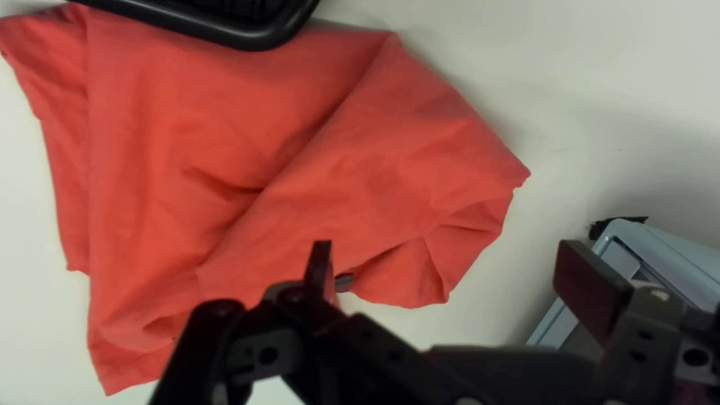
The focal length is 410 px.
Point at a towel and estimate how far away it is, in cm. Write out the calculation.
Pixel: (233, 155)
Edge pixels: (57, 206), (459, 95)
Apparent size = √((459 - 57)² + (206 - 95)²) = 417 px
Actual size ≈ 27.9 cm
Distance = focal length · actual size / apparent size = 410 · 27.9 / 417 = 27.4 cm
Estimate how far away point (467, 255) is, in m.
0.287
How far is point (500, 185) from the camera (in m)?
0.249
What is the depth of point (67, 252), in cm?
30.2
